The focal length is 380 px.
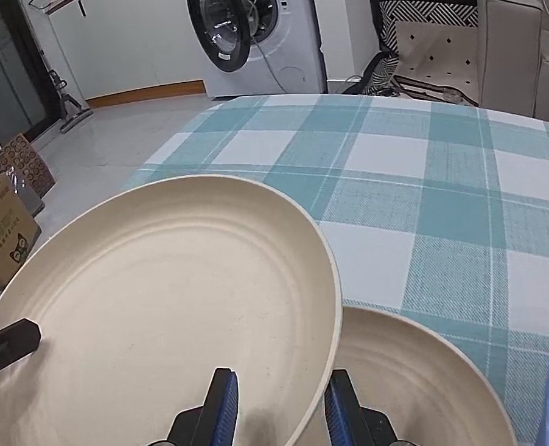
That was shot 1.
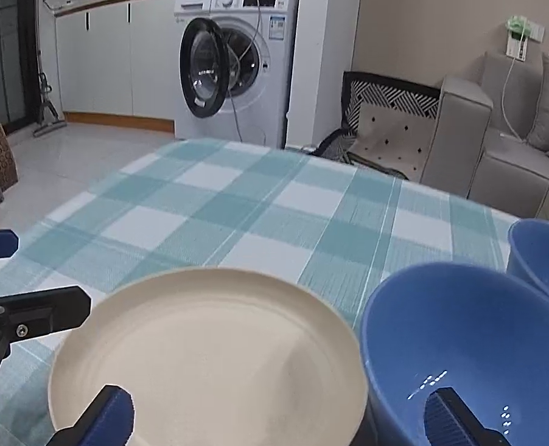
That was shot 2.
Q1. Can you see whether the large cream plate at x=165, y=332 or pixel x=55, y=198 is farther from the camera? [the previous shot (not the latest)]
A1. Pixel x=55, y=198.

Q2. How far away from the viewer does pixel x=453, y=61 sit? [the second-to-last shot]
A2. About 167.4cm.

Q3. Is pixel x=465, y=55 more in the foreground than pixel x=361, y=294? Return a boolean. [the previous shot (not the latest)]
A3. False

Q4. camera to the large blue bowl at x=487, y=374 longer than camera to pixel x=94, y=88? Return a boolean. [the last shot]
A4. False

